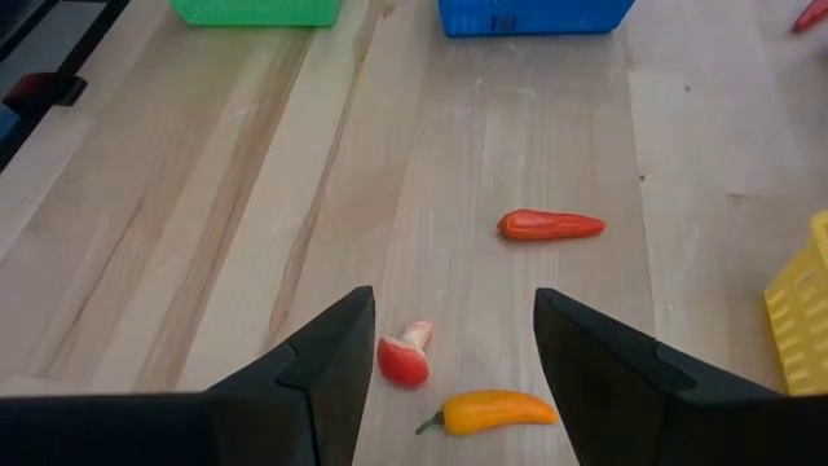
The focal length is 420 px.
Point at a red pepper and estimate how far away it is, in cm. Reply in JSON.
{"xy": [553, 225], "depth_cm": 22.6}
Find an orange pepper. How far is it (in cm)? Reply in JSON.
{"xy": [498, 413], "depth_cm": 18.2}
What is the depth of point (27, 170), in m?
0.28
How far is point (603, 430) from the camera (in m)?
0.07
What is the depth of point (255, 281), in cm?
23.2
